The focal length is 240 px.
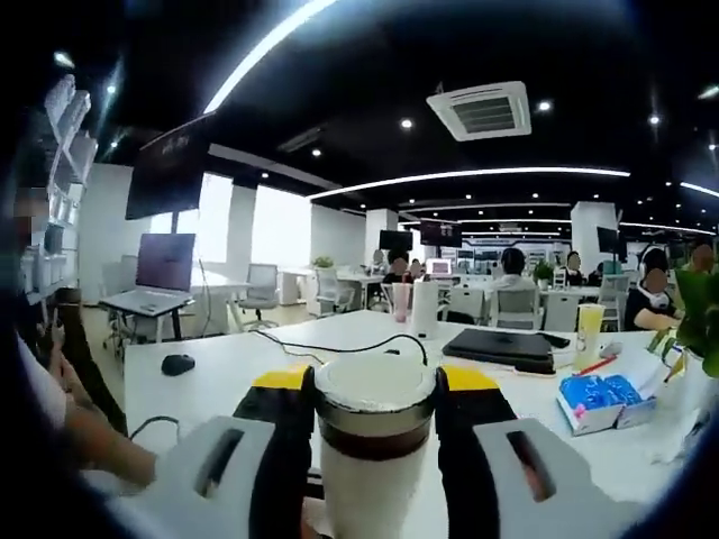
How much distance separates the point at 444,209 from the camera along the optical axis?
229.78 inches

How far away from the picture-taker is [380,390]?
0.286 feet

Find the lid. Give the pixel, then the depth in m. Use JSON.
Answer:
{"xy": [373, 387], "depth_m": 0.088}

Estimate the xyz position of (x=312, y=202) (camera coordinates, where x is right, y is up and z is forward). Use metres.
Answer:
(-1.544, 1.543, 5.962)

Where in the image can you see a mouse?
(178,364)

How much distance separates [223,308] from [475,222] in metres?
5.787

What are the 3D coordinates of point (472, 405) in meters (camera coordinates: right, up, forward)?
(0.036, -0.052, 0.068)

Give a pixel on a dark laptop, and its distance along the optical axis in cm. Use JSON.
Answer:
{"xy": [501, 349], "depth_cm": 58.1}

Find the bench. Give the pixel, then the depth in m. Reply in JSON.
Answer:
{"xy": [225, 371], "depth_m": 0.449}

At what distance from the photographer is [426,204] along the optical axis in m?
6.117

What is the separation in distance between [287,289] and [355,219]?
3302 millimetres

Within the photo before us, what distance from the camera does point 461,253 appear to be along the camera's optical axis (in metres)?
5.595

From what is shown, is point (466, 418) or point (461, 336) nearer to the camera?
point (466, 418)

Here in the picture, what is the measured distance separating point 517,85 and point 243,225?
506.8 centimetres

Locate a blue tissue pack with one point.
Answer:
(601, 398)

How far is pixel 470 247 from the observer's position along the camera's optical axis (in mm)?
5744

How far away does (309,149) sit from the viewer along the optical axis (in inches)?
147.23

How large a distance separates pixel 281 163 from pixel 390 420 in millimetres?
4682

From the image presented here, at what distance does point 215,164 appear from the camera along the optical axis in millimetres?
3642

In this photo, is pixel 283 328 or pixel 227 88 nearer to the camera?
pixel 283 328

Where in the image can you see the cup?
[364, 494]

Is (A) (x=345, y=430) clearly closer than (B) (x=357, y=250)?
Yes

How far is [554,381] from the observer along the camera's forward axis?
0.397m
